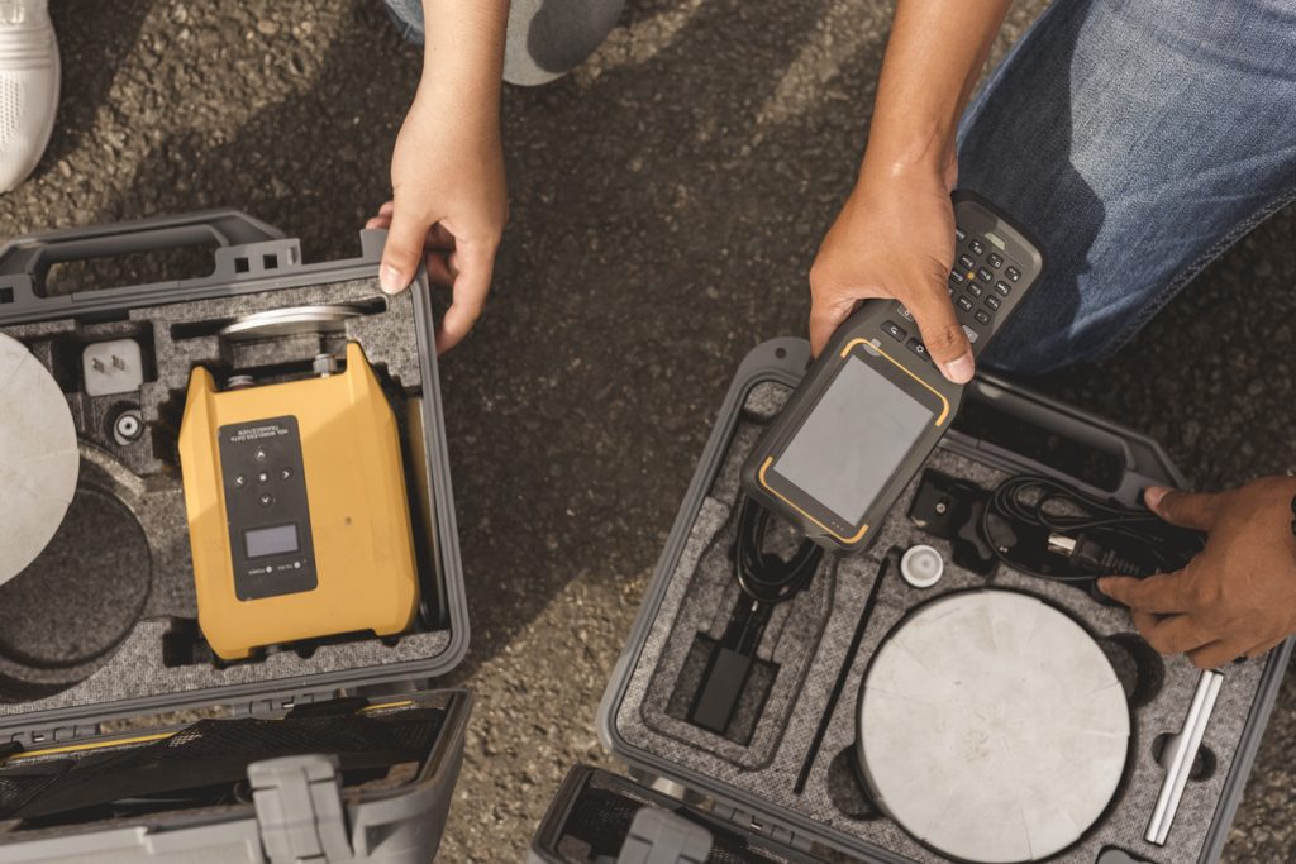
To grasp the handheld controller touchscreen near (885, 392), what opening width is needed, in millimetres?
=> 90 millimetres
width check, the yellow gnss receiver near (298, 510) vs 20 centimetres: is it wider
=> No
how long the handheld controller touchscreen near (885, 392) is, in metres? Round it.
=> 0.23 metres
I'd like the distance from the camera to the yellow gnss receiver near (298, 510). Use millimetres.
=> 837 millimetres
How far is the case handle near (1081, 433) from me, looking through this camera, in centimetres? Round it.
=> 92 centimetres
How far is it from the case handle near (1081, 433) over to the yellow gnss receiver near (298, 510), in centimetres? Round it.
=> 53 centimetres
